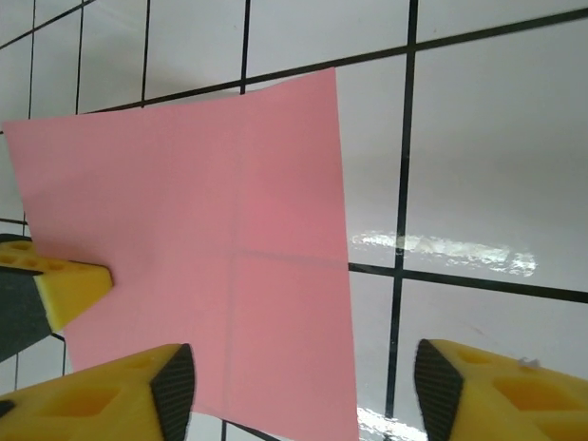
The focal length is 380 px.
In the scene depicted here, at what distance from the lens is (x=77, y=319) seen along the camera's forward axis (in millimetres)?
262

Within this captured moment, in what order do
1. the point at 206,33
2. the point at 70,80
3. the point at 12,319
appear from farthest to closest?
the point at 70,80 → the point at 206,33 → the point at 12,319

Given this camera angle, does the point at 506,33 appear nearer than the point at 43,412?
No

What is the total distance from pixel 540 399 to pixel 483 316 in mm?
85

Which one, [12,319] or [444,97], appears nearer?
[444,97]

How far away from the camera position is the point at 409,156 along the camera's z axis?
165mm

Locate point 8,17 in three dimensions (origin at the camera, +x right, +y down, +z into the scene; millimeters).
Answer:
(-326, -231, 428)

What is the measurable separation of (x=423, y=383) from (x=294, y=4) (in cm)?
19.6

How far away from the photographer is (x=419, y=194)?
0.162 m

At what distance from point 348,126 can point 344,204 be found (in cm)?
3.8

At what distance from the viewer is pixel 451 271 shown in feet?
0.505

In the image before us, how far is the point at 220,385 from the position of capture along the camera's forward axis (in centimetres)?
22.6

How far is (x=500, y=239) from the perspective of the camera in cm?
14.4

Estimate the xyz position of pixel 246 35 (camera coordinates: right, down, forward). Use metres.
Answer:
(-0.028, -0.109, 0.221)

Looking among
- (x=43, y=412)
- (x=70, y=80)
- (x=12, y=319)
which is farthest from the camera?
(x=70, y=80)

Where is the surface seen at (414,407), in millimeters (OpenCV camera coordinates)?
(52, 81, 161)

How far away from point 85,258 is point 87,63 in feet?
0.627

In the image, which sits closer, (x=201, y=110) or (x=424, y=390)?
(x=424, y=390)

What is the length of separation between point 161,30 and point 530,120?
0.244 m

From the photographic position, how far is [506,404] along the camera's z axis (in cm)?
6.0

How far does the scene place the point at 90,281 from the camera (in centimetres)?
22.2

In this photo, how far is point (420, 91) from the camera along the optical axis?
6.42 inches

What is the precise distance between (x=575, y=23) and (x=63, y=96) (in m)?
0.386
